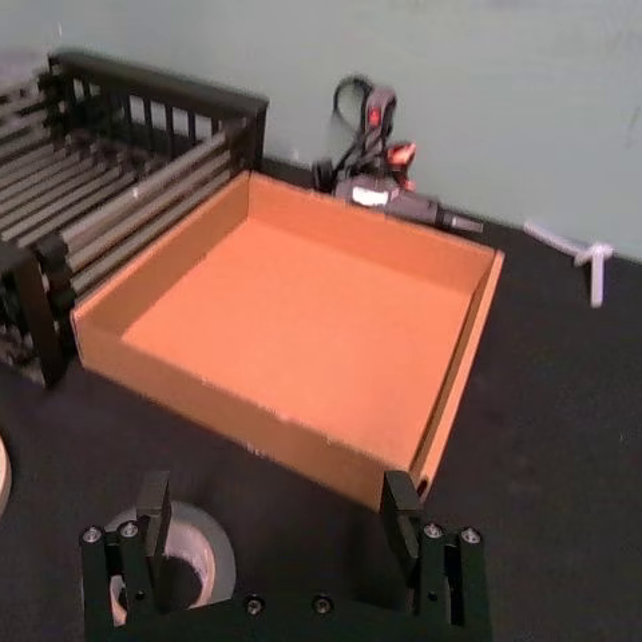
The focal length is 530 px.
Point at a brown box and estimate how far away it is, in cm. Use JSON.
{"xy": [304, 321], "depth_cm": 35.0}
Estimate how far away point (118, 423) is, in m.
0.283
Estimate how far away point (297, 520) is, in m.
0.248
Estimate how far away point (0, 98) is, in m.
0.430
